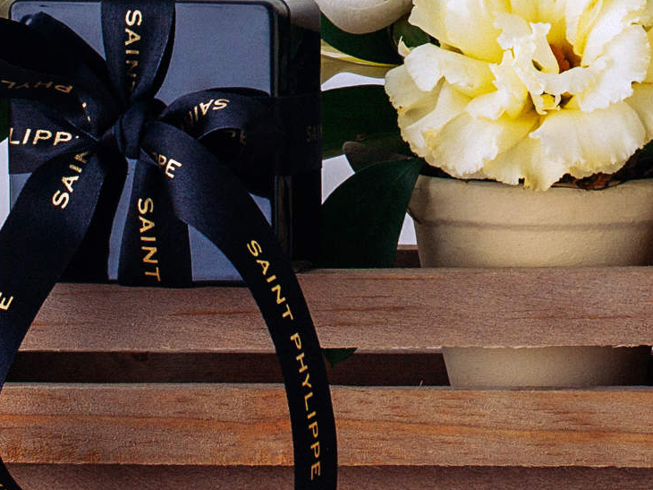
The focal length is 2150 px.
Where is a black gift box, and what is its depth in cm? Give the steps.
Pixel: (201, 65)
Opposite edges: (11, 121), (318, 106)
Size in the image = √((318 - 11)² + (121 - 106)²) = 307 px
Real size ≈ 9.9 cm
Depth = focal length × real size / size in the image = 2150 × 9.9 / 307 = 69.3 cm
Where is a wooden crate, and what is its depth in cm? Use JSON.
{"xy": [152, 387], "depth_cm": 71.4}
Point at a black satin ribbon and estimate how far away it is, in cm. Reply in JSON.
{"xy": [157, 223], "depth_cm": 68.9}
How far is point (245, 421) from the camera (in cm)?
70.9
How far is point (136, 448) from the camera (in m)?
0.712
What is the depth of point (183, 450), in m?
0.712
